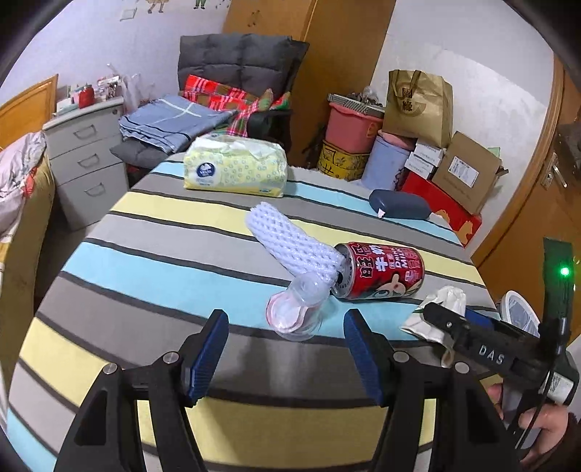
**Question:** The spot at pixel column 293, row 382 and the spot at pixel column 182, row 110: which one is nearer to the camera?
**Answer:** The spot at pixel column 293, row 382.

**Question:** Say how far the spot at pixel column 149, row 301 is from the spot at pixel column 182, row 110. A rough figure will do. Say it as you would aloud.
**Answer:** Seven hundred seven millimetres.

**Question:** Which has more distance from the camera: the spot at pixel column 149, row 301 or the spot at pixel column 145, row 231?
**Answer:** The spot at pixel column 145, row 231.

